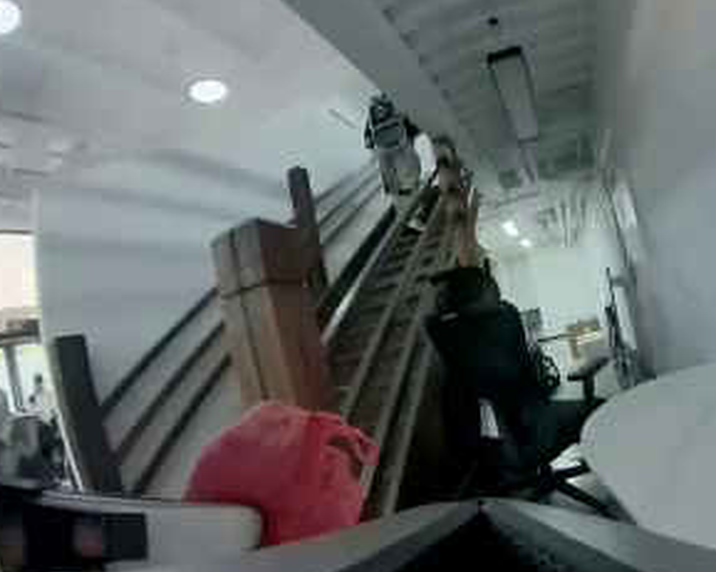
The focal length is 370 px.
Q: Which lies at a shorter distance from the camera: the surface at [528, 122] or the surface at [479, 18]? Answer in a sentence.
A: It looks like the surface at [479, 18] is nearer.
Q: Of the surface at [159, 342] and the surface at [506, 305], which has the smaller depth? Answer in a sentence.
A: The closer one is the surface at [506, 305].
Q: Identify the one closer to the camera: the surface at [578, 73] or the surface at [704, 43]. Tell me briefly.
A: Looks like the surface at [704, 43].
Q: Give the depth of the surface at [605, 360] relative to the camera. Tell me briefly.
A: Roughly 1.24 m.
